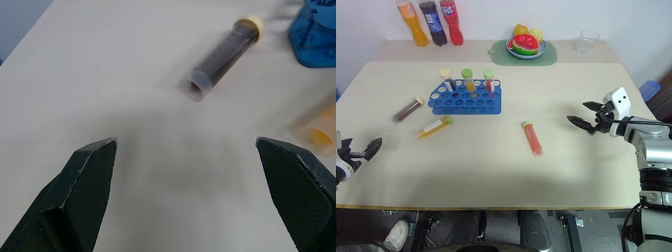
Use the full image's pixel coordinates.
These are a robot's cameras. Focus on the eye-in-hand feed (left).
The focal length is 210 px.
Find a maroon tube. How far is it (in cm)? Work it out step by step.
Location: (224, 58)
Endpoints: (214, 48), (232, 65)
Size in the image = √((232 − 214)² + (65 − 48)²) = 25 px
True size ≈ 2.4 cm
Distance = focal length × true size ÷ size in the image = 210 × 2.4 ÷ 25 = 20.2 cm
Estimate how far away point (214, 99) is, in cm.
19.5
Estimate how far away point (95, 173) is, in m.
0.075
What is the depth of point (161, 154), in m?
0.164
